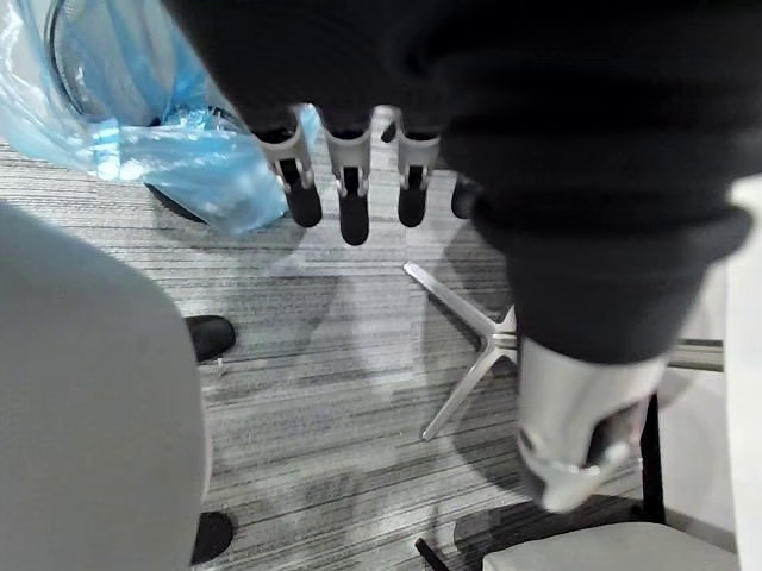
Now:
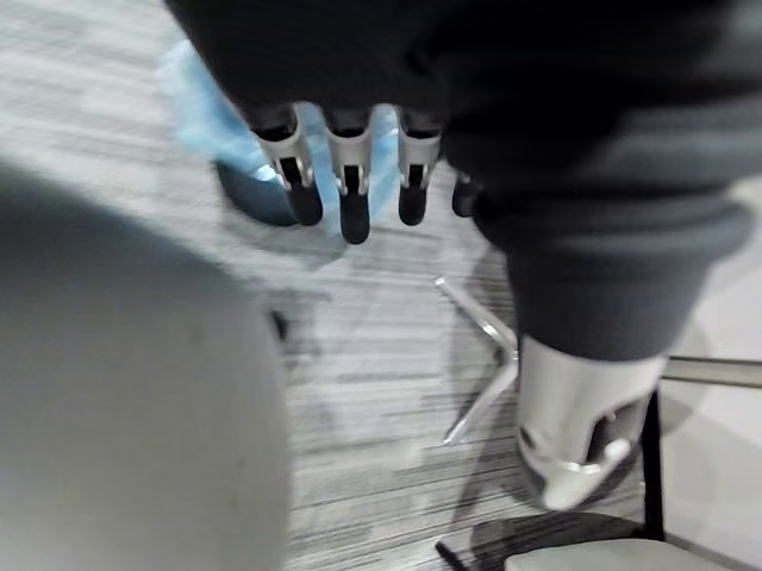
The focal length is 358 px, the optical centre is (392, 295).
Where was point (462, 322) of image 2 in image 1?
[435, 310]
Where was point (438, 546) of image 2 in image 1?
[419, 543]
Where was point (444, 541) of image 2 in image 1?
[425, 538]
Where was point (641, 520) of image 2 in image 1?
[639, 496]
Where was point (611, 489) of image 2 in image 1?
hidden
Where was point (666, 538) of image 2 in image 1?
[665, 514]
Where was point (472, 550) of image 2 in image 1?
[455, 544]
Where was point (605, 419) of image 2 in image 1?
on the gripper
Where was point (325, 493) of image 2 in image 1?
[294, 499]
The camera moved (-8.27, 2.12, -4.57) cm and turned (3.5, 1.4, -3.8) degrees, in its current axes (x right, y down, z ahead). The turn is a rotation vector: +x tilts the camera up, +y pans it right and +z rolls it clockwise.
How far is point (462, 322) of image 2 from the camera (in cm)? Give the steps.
Match in image 1: (435, 310)
Lens distortion: small
With the camera's turn undone = (435, 310) rotated by (-3.5, -1.4, 3.8) degrees = (425, 334)
Shift in x = 425 - 462 = -37 px
Pixels from centre = 425 - 392 = 33 px
Depth = (focal length * move right - pixels from centre * move ahead) / shift = (358 * (-8.27) - 33 * (-4.57)) / (-37) = (-2960.66 - (-150.81)) / (-37) = -2809.85 / (-37) = 75.9 cm
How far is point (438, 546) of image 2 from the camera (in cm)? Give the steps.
Match in image 1: (419, 543)
Lens distortion: small
With the camera's turn undone = (419, 543) rotated by (-3.5, -1.4, 3.8) degrees = (393, 578)
Shift in x = 393 - 438 = -45 px
Pixels from centre = 393 - 392 = 1 px
Depth = (focal length * move right - pixels from centre * move ahead) / shift = (358 * (-8.27) - 1 * (-4.57)) / (-45) = (-2960.66 - (-4.57)) / (-45) = -2956.09 / (-45) = 65.7 cm
